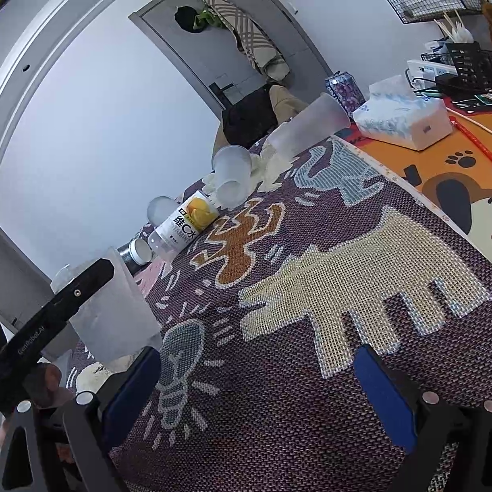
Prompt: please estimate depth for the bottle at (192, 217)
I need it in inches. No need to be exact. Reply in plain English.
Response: The bottle at (192, 217) appears at a camera distance of 16 inches.

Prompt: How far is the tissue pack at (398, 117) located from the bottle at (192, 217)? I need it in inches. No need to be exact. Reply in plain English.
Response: The vector from the tissue pack at (398, 117) to the bottle at (192, 217) has a length of 14 inches.

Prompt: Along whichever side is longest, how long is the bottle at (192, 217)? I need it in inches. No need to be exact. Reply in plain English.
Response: In real life, the bottle at (192, 217) is about 5 inches long.

